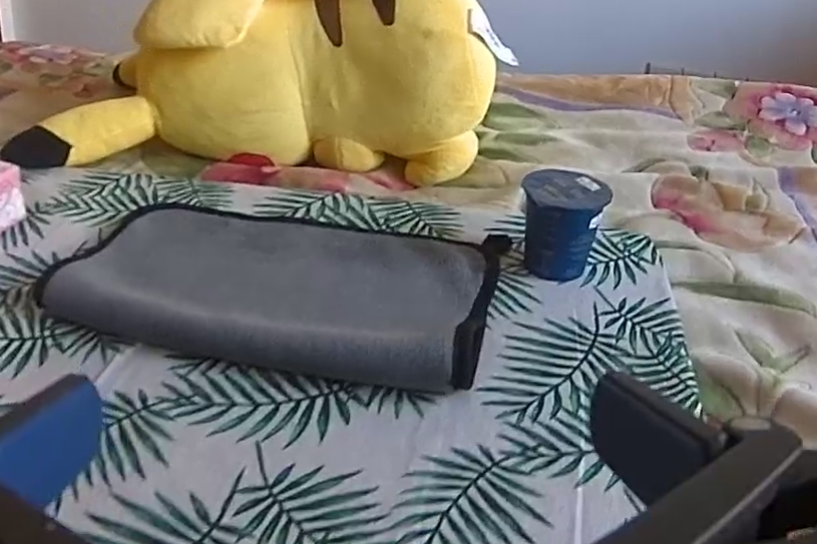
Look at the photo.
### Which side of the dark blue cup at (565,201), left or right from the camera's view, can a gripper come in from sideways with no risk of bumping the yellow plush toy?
right

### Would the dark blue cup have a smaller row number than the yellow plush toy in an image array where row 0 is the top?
no

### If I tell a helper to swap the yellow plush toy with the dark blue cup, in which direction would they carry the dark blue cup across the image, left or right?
left

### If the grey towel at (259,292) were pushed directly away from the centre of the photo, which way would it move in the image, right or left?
left

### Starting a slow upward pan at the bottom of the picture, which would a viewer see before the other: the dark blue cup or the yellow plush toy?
the dark blue cup

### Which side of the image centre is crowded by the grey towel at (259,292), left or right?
left

